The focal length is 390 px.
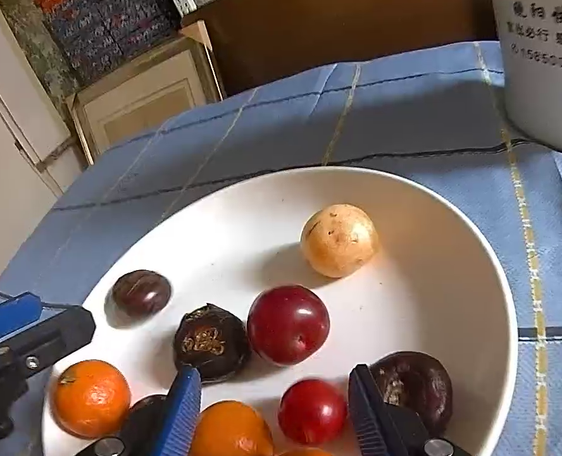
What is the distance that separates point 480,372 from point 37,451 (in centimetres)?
28.6

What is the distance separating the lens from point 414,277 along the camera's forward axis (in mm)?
197

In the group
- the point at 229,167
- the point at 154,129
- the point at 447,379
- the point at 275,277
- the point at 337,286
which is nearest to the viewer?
the point at 447,379

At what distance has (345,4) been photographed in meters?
0.919

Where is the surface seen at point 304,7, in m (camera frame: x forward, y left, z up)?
(0.954, -0.066, 0.614)

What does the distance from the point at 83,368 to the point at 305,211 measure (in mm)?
171

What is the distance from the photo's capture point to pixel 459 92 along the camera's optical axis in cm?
34.9

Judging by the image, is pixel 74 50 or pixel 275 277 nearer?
pixel 275 277

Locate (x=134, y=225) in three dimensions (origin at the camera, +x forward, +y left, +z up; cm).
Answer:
(39.1, 15.3, 0.5)

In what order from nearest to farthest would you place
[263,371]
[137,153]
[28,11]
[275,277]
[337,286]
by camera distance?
[263,371] < [337,286] < [275,277] < [137,153] < [28,11]

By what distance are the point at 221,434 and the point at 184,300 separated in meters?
0.130

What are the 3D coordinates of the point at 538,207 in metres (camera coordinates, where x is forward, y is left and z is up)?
(0.209, -0.163, 0.018)

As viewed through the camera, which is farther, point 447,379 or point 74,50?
point 74,50

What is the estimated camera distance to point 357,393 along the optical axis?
0.325 ft

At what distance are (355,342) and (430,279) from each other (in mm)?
50

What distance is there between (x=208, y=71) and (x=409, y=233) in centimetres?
103.4

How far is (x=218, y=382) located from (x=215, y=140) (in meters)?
0.344

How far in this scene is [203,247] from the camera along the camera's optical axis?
10.86 inches

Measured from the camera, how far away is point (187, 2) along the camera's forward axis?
3.441 ft

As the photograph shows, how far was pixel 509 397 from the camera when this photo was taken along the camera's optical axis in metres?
0.109

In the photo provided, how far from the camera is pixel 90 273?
0.353 meters

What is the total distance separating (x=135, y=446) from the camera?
0.073 meters

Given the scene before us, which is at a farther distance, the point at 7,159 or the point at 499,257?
the point at 7,159
